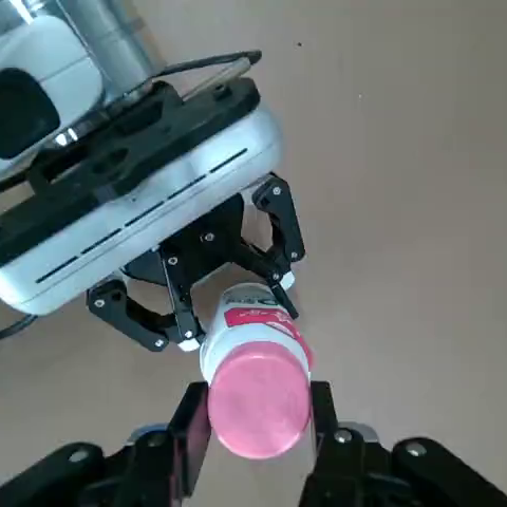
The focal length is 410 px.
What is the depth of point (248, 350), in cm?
14.9
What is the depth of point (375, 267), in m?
0.358
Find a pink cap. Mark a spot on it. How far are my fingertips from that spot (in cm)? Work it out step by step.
Where the fingertips would meet: pixel (262, 398), depth ~ 15.6 cm
Pink cap: pixel (258, 396), depth ~ 14.4 cm
Forward = object depth - fingertip depth = 14.4 - 15.6 = -1.2 cm
Right of the fingertips ~ -0.1 cm
Down from the fingertips ~ -0.5 cm
Total distance = sqrt(forward**2 + right**2 + down**2) = sqrt((-1.2)**2 + (-0.1)**2 + (-0.5)**2) = 1.3 cm
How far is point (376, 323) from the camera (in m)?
0.358
